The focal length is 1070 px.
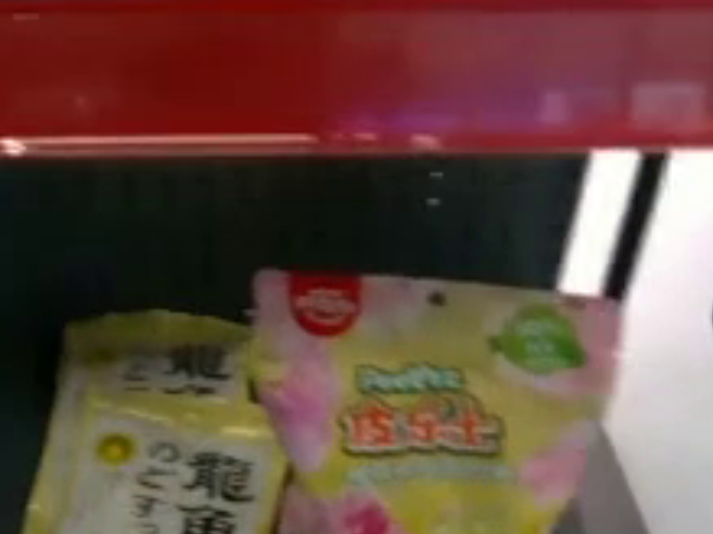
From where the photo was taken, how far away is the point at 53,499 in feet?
2.045

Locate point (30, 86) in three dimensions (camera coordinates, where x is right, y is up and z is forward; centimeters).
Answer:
(-8.1, 4.5, 26.5)

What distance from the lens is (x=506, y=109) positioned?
0.282m

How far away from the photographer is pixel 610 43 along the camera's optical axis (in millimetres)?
280

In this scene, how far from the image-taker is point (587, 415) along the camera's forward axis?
52.5 centimetres

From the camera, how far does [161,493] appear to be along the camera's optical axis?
0.622 meters

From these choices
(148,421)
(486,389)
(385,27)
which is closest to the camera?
(385,27)

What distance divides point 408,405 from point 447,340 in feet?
0.133

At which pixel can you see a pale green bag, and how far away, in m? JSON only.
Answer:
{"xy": [434, 447], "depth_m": 0.543}

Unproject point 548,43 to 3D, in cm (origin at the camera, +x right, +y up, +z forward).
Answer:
(4.7, 5.5, 27.8)

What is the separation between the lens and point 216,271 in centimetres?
74.4

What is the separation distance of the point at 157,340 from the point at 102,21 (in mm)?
480

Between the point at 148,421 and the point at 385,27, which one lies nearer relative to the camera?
the point at 385,27

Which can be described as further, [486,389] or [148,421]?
[148,421]

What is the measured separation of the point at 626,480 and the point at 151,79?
1.066 m

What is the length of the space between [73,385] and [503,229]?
1.009ft

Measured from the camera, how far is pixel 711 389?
1.421 m

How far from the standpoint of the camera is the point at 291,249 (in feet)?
2.427
